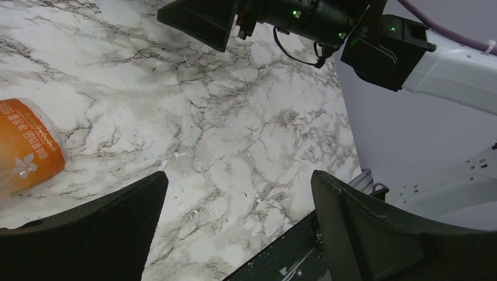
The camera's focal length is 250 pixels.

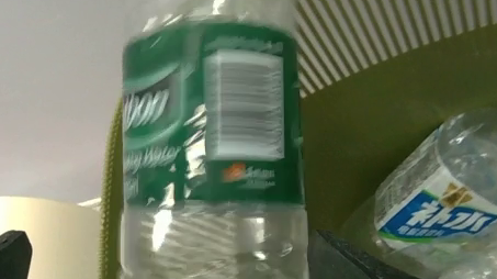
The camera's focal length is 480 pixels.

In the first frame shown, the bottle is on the left.
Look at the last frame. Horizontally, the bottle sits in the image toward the right.
